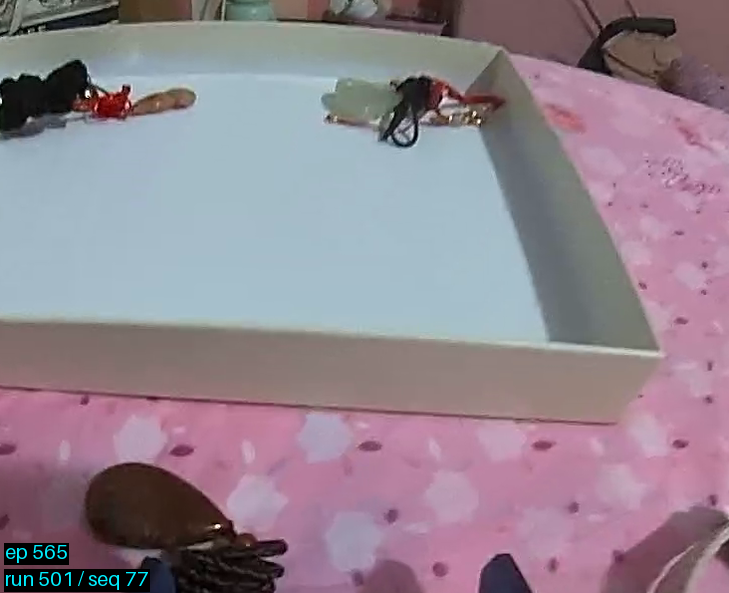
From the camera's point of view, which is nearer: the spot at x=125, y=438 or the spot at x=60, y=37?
The spot at x=125, y=438
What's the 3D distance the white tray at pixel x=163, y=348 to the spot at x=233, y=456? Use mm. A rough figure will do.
Around 37 mm
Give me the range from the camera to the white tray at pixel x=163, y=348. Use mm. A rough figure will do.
Around 167 mm
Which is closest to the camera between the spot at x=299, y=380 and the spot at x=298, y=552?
The spot at x=298, y=552
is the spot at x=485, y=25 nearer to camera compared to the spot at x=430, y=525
Nope
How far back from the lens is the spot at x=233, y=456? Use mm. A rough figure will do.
Around 169 mm
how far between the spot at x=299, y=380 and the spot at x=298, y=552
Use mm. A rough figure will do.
Around 50 mm
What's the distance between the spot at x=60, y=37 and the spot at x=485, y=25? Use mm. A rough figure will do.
Around 1057 mm
